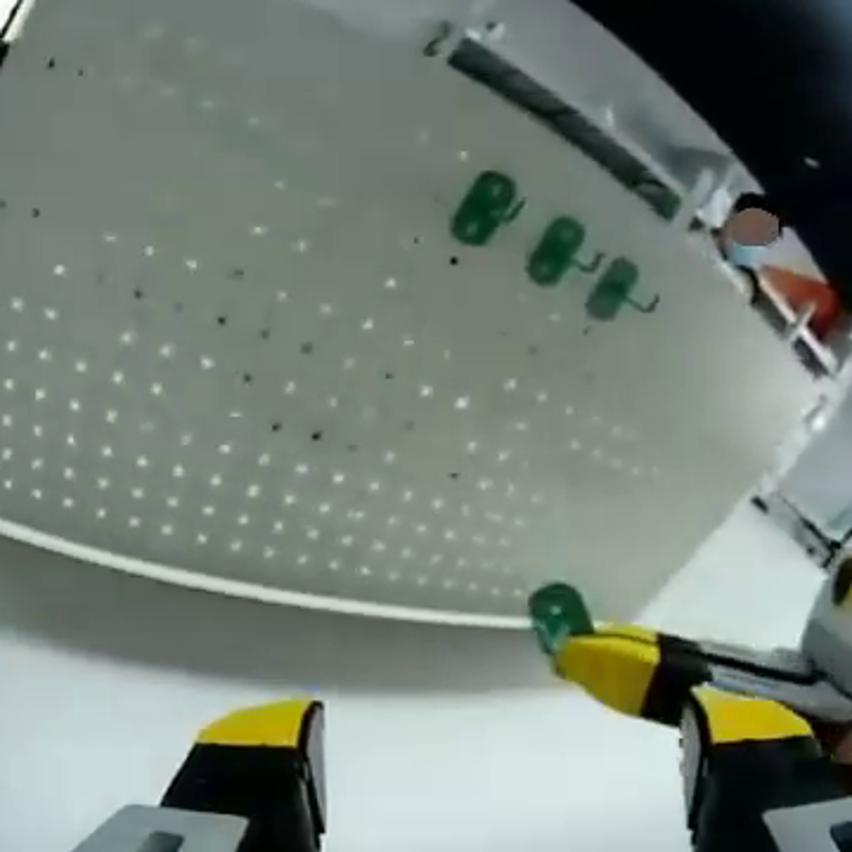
Input: To tow the white pegboard at (254, 337) closer to the centre of the photo, which side of it should the rope be tied to, left or right?
(A) left
(B) right
Output: (B)
Input: To put the green hook dead centre, is aiming the camera a bit more to the right the correct fix?
(A) no
(B) yes
Output: (B)
